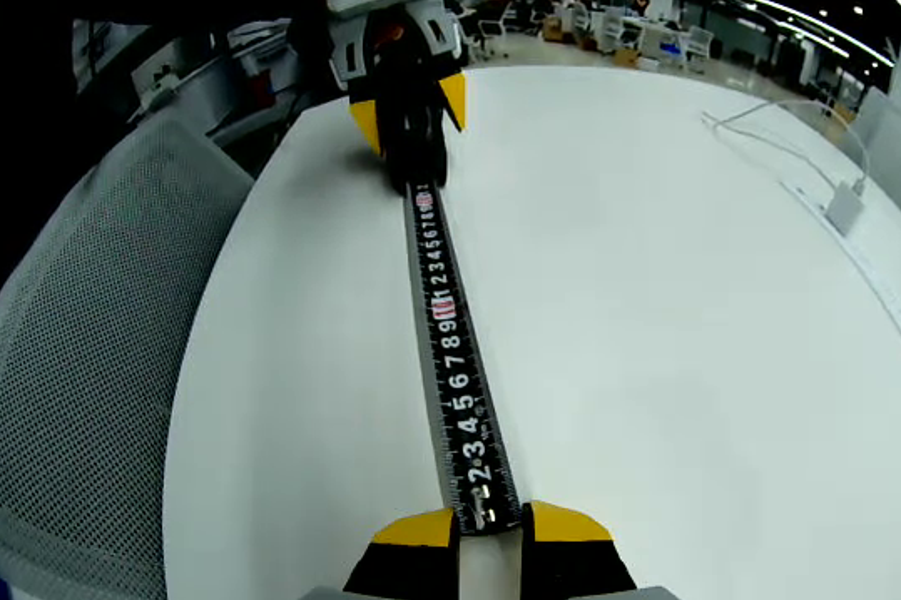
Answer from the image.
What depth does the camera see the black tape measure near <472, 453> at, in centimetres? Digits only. 13
